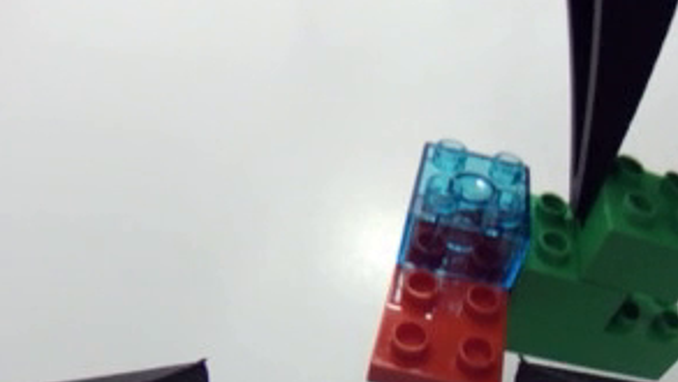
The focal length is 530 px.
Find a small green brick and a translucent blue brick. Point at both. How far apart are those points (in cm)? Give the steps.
Small green brick: pixel (646, 255), depth ~ 11.6 cm
Translucent blue brick: pixel (466, 234), depth ~ 12.6 cm
Gap in the image plane ~ 4.5 cm
Depth gap = 12.6 - 11.6 = 1.0 cm
Straight-line distance = sqrt(gap in the image plane**2 + depth gap**2) = sqrt(4.5**2 + 1.0**2) = 4.6 cm
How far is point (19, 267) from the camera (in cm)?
24.3
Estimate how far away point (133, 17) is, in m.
0.41
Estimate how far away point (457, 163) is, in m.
0.14
